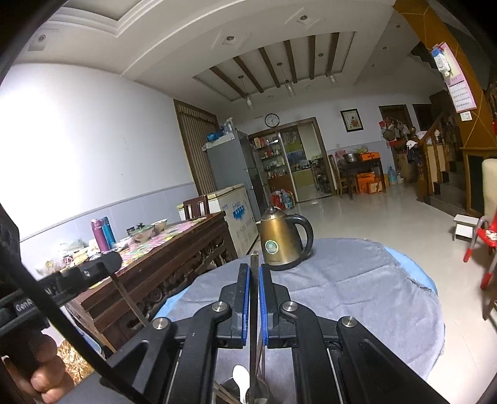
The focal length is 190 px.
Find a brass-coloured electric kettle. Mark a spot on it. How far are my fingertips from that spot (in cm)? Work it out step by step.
Where the fingertips would meet: pixel (253, 271), depth: about 12.9 cm
Brass-coloured electric kettle: pixel (283, 251), depth: about 67.7 cm
Ahead = object depth - fingertip depth = 67.7 - 12.9 = 54.8 cm
Right of the fingertips: about 11.4 cm
Down from the fingertips: about 8.1 cm
Straight-line distance = sqrt(ahead^2 + right^2 + down^2) = sqrt(54.8^2 + 11.4^2 + 8.1^2) = 56.6 cm
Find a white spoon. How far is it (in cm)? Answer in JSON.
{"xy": [240, 373], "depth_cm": 20.2}
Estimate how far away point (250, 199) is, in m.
3.178
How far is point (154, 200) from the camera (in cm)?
193.1
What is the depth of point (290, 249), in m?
0.680
